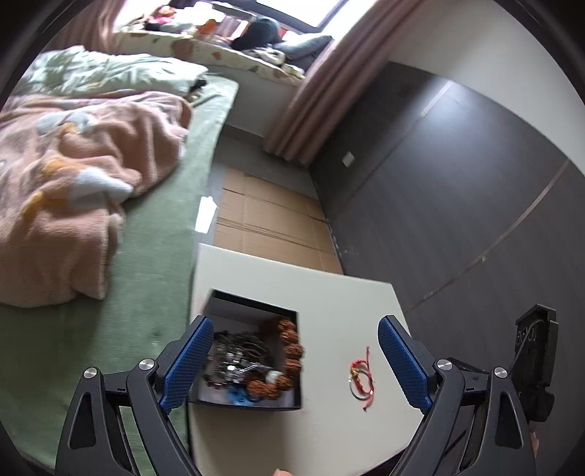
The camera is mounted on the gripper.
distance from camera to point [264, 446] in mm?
183 millimetres

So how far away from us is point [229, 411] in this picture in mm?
195 millimetres

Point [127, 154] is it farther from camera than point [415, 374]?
Yes

